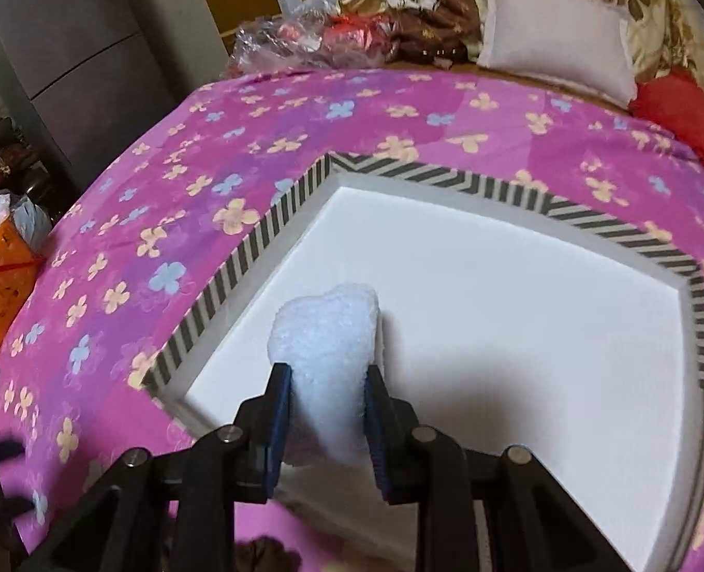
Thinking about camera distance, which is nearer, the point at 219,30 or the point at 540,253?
the point at 540,253

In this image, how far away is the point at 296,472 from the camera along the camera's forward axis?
141 millimetres

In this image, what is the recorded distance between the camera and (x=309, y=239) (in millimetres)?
240

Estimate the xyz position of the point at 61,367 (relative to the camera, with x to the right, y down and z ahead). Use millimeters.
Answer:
(-286, 81, 208)

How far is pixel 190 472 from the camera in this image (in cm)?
5.6

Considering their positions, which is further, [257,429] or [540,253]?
[540,253]

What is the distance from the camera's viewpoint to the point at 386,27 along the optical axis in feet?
1.929

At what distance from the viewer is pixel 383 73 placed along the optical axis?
484 mm

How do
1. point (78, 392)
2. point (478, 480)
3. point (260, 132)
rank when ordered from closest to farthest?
point (478, 480) → point (78, 392) → point (260, 132)

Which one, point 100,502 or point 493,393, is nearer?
point 100,502

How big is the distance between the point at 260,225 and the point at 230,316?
0.064 meters

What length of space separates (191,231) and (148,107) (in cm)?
113.8

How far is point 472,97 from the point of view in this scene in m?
0.368

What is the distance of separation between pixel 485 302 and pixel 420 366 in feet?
0.191

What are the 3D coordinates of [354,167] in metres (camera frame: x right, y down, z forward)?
(0.003, -0.097, 0.249)

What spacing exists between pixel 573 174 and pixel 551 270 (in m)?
0.145

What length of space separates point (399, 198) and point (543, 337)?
0.152 metres

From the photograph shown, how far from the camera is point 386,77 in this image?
46.5 cm

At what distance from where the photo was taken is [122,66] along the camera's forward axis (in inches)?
29.17

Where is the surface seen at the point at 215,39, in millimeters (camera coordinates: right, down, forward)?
(-550, -1072, 958)

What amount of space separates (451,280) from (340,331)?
0.100m

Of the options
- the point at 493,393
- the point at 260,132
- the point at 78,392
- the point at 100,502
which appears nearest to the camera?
the point at 100,502

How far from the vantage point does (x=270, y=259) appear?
0.220 metres
